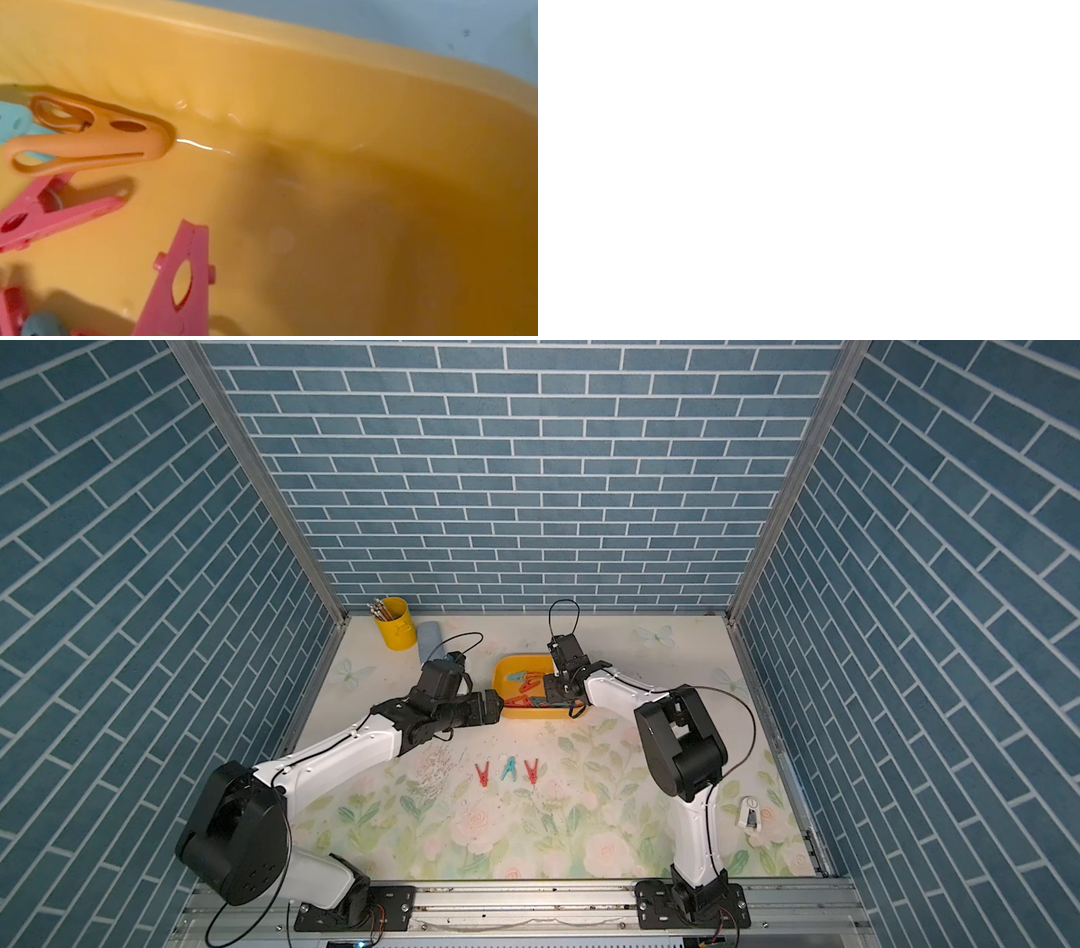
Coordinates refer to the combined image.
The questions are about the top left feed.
Question: Where along the depth axis is the orange clothespin located at (98, 147), counting from the camera in cm?
Answer: 11.8 cm

Question: Please tell me the depth of the surface at (149, 31) as seen from the camera. Use cm.
Answer: 8.9 cm

Question: I need to know: is the red clothespin located at (169, 320) over 20 cm from the camera? True or false?
Answer: false

